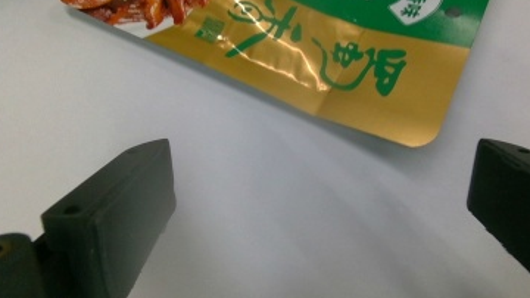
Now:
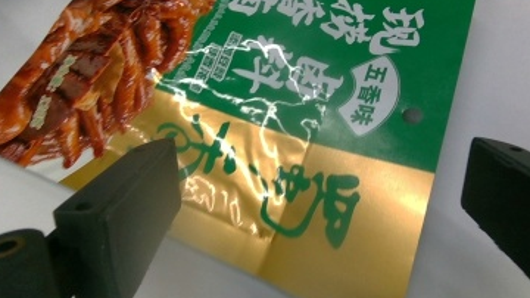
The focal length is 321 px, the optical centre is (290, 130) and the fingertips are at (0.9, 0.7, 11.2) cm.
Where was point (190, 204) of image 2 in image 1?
[259, 60]
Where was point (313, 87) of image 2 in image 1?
out of view
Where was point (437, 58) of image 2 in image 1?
out of view
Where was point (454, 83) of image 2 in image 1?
out of view
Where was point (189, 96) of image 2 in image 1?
out of view
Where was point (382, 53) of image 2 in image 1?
out of view
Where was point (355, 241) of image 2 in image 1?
[400, 91]
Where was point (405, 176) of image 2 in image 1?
[445, 51]
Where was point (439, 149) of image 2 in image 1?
[474, 35]
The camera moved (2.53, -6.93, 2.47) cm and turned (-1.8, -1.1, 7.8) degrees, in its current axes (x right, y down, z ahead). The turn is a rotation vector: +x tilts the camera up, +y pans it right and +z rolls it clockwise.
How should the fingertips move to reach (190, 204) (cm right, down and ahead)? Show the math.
Match in image 1: (259, 60)
Lens distortion: small
With the camera's turn undone = (259, 60) rotated by (1.8, 1.1, -7.8) degrees = (255, 54)
Shift in y = 54 − 204 = -150 px
Pixels from centre = 54 − 130 = -76 px
Depth = (focal length × move down − pixels from centre × move ahead) / shift = (321 × (-6.93) − (-76) × 2.47) / (-150) = (-2224.53 − (-187.72)) / (-150) = -2036.81 / (-150) = 13.6 cm
Right of the camera = (x − centre x) × depth / focal length = (190 − 290) × 13.6 / 321 = -4.2 cm
Down from the camera = (y − centre y) × depth / focal length = (204 − 130) × 13.6 / 321 = 3.1 cm
Offset = (right, down, depth) − fingertips = (-4.2, 3.1, 13.6) − (0.9, 0.7, 11.2) = (-5.1, 2.4, 2.4) cm
Between the fingers? no
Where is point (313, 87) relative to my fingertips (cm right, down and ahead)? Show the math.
Match in image 1: out of view, so can't triangulate
Depth by eye ≈ 15.0 cm
Right of the camera = (x − centre x) × depth / focal length = (313 − 290) × 15.0 / 321 = 1.1 cm
Down from the camera = (y − centre y) × depth / focal length = (87 − 130) × 15.0 / 321 = -2.0 cm
Offset = (right, down, depth) − fingertips = (1.1, -2.0, 15.0) − (0.9, 0.7, 11.2) = (0.2, -2.7, 3.8) cm
Between the fingers? no
